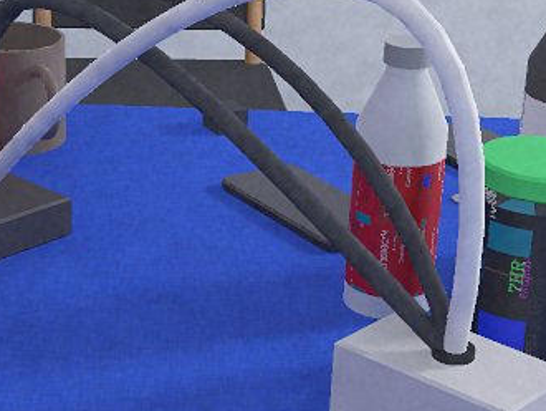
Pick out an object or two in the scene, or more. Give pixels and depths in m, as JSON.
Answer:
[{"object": "bottle", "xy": [411, 163], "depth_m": 0.912}]

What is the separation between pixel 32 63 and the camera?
3.835 ft

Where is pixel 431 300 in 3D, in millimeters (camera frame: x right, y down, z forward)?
(82, 49, 777)

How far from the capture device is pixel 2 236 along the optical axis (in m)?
1.001

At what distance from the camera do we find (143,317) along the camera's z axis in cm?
93.8

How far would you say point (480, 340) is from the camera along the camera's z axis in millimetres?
807

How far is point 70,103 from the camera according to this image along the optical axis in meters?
0.919

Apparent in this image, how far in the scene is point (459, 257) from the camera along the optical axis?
748 mm

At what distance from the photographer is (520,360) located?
78.8cm

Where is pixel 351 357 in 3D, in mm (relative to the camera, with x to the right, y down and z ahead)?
(42, 80, 795)

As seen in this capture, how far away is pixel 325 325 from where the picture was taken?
94.0cm
